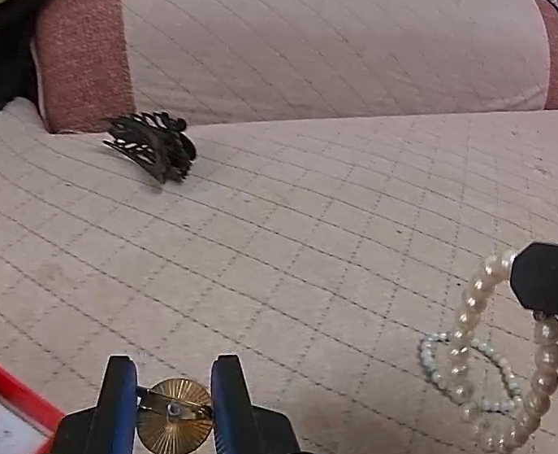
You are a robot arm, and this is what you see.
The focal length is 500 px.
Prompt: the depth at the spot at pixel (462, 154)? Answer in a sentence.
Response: The distance from the camera to the spot at pixel (462, 154) is 50.5cm.

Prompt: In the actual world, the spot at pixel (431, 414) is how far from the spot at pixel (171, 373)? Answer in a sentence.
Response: The spot at pixel (431, 414) and the spot at pixel (171, 373) are 13.6cm apart.

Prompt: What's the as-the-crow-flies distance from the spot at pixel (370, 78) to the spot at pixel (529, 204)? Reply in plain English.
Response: Straight-line distance, the spot at pixel (370, 78) to the spot at pixel (529, 204): 25.4cm.

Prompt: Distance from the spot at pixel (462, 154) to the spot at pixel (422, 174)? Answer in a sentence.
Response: As the crow flies, the spot at pixel (422, 174) to the spot at pixel (462, 154) is 8.6cm.

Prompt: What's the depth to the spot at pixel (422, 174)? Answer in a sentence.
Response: The distance from the camera to the spot at pixel (422, 174) is 45.2cm.

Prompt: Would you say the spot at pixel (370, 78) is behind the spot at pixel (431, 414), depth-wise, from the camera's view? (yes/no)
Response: yes

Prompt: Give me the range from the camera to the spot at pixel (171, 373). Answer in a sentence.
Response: From the lens, the spot at pixel (171, 373) is about 23.9cm away.

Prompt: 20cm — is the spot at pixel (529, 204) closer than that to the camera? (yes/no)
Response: no

